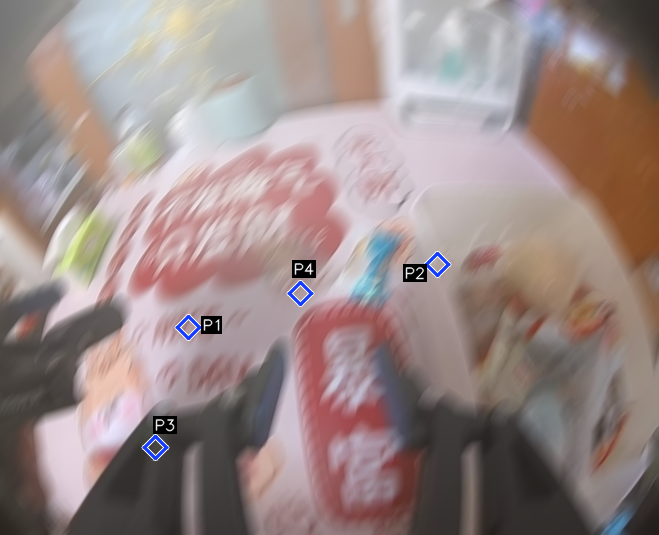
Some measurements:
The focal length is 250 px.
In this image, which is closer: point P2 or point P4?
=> Point P2.
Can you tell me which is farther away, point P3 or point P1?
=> Point P1.
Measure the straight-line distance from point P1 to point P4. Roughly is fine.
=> 5 inches.
